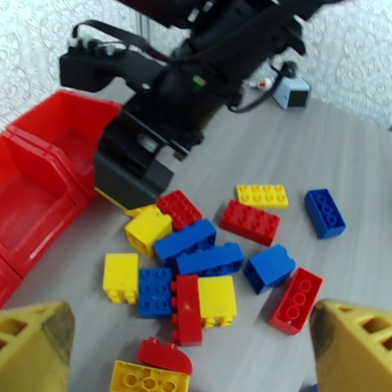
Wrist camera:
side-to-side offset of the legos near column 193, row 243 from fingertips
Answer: Right by 6 millimetres
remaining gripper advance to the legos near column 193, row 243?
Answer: Approx. 153 millimetres
